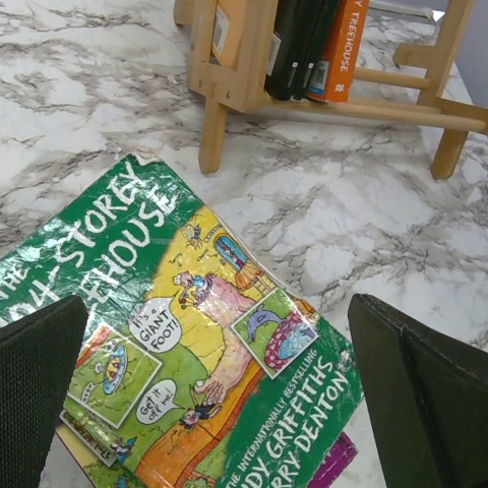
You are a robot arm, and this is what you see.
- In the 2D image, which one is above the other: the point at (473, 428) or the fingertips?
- In the 2D image, the fingertips are above the point at (473, 428).
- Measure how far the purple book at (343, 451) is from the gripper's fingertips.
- The separation between the fingertips and the purple book at (343, 451) measures 17.4 cm.
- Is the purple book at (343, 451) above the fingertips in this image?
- No.
